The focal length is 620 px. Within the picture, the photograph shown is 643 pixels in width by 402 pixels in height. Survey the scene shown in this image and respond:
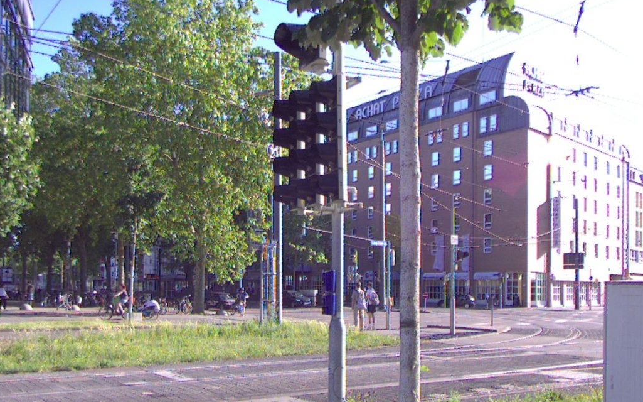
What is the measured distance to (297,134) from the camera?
5.99 m

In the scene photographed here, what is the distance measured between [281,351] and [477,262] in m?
64.0

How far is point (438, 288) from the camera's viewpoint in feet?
262

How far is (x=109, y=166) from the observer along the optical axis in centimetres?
3106

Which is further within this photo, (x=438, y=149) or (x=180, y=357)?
(x=438, y=149)

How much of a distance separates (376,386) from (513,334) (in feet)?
43.5

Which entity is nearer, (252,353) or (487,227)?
(252,353)

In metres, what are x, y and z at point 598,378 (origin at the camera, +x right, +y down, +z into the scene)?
(1.91, 1.19, 4.40)

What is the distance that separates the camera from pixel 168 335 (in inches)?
681

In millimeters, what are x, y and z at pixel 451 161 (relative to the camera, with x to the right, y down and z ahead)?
(15854, -4511, 79875)

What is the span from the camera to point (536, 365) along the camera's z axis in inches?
532

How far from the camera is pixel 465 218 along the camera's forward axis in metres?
77.2

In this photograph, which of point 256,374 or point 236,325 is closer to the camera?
point 256,374

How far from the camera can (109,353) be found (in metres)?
13.2

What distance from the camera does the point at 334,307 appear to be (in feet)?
19.1

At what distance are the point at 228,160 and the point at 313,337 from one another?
2041cm

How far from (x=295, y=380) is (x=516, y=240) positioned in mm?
65579

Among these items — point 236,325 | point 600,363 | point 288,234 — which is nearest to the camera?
point 600,363

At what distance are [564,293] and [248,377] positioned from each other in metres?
75.8

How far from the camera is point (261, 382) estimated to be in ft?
32.5

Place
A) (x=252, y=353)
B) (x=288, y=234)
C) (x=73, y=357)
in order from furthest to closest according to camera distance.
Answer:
(x=288, y=234) → (x=252, y=353) → (x=73, y=357)

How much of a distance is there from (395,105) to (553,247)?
78774 mm

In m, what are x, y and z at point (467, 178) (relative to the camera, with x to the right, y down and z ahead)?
(17.38, -2.50, 77.68)
